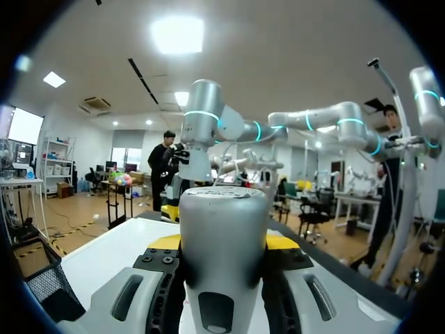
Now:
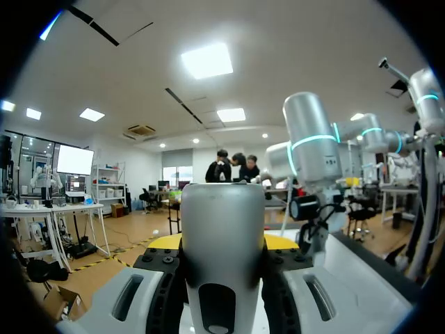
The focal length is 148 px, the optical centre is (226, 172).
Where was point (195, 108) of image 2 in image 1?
[153, 85]
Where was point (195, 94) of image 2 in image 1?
[156, 70]
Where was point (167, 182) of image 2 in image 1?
[115, 163]
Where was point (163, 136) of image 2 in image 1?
[118, 113]
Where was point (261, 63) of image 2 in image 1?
[233, 48]
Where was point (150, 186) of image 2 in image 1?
[98, 166]
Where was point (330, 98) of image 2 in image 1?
[297, 99]
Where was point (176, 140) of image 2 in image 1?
[130, 120]
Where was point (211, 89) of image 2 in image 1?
[174, 67]
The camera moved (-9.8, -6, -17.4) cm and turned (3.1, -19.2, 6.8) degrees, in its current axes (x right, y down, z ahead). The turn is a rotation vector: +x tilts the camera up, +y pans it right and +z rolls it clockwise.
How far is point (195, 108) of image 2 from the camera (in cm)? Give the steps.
Match in image 1: (153, 85)
Lens distortion: too large to triangulate
Depth by eye ~ 292.3 cm
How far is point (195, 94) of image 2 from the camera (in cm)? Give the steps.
Match in image 1: (156, 70)
Lens distortion: too large to triangulate
Depth by eye ~ 240.7 cm
